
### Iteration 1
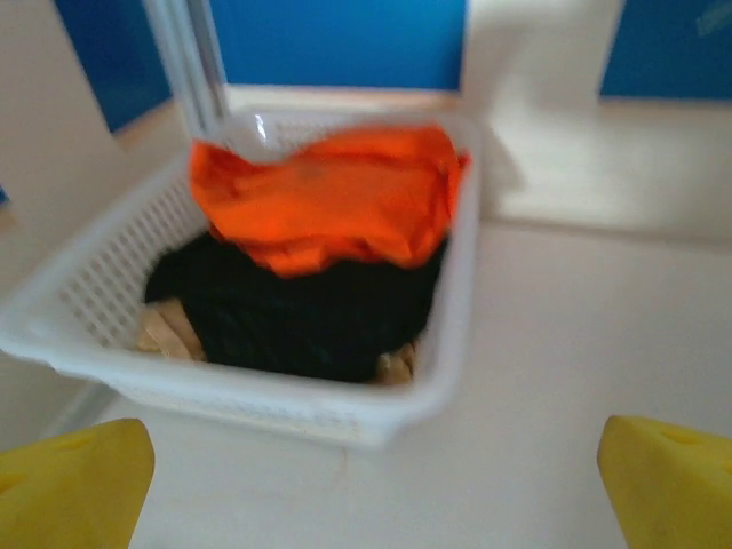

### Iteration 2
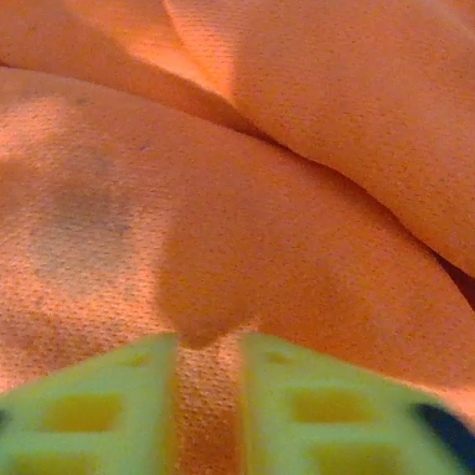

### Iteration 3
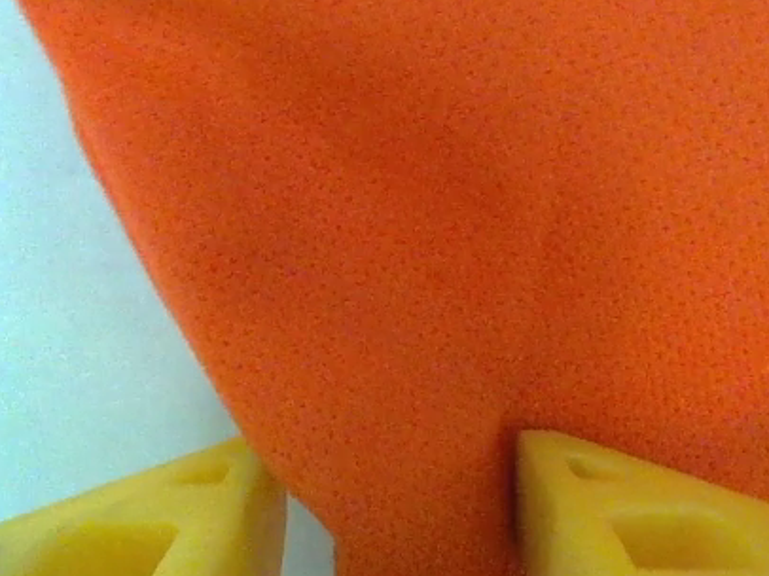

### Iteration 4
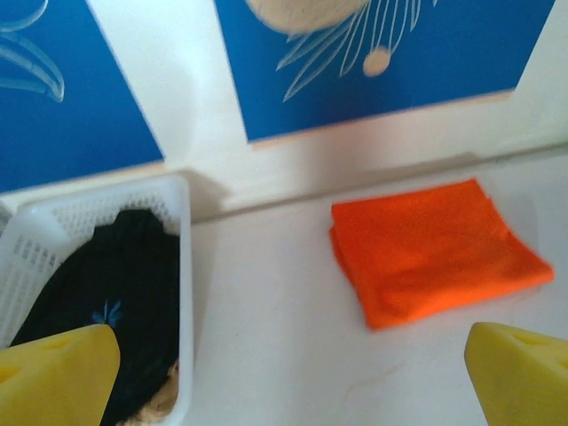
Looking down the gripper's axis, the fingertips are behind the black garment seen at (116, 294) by 290mm.
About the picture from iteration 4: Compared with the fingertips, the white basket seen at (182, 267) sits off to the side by 125mm left.
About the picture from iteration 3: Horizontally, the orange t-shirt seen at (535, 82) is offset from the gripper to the right.
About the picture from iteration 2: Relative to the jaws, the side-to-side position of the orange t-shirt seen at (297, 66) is 21mm right.
